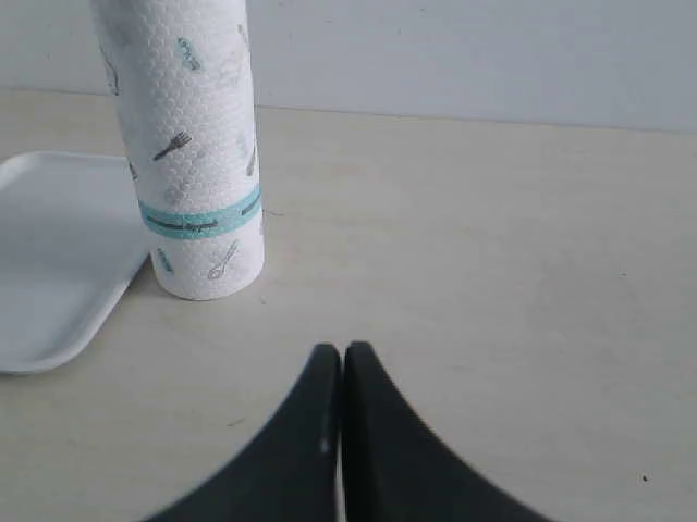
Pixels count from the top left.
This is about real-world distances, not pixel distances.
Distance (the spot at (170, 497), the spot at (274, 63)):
20.2in
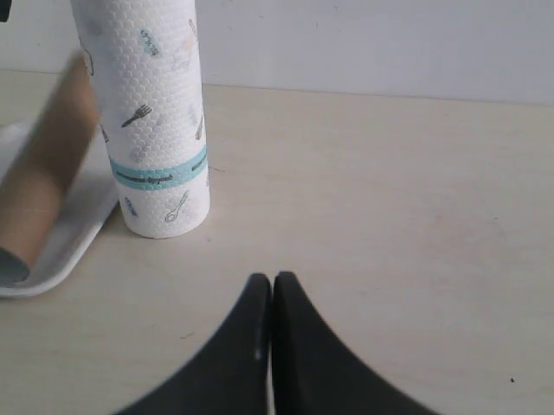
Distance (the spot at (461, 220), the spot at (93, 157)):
15.9in
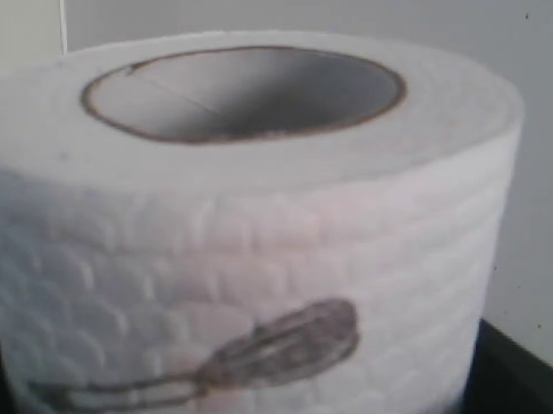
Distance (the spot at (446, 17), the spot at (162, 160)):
15.6in
